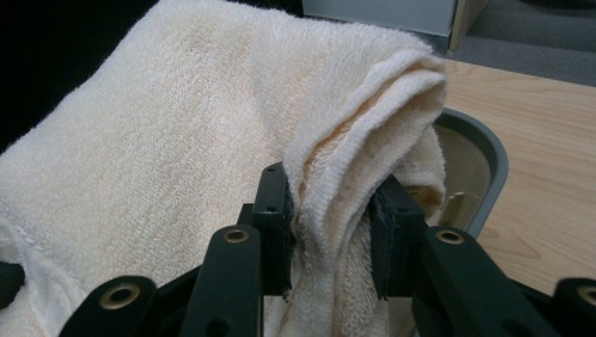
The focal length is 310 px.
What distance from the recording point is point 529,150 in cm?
25.0

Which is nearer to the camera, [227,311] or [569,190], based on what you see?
[227,311]

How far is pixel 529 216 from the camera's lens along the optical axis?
21.6 cm

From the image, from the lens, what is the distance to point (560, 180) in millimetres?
229

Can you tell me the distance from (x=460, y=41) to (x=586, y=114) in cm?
120.1

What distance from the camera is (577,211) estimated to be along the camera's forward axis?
212mm

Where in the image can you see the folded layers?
(338, 190)

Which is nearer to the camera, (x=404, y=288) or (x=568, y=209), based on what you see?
(x=404, y=288)

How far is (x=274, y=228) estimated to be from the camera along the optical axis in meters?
0.073

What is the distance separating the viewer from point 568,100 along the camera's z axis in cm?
27.3

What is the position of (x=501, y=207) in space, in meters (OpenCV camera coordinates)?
(0.151, 0.029, 0.225)

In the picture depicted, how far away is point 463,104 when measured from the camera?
29.5cm

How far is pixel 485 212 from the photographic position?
0.134 meters

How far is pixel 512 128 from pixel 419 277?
25.9cm

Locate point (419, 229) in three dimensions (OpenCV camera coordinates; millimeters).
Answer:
(29, 14, 71)

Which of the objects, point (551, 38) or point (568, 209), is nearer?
point (568, 209)

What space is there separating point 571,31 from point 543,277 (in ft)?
4.855

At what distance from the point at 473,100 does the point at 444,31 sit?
3.711ft
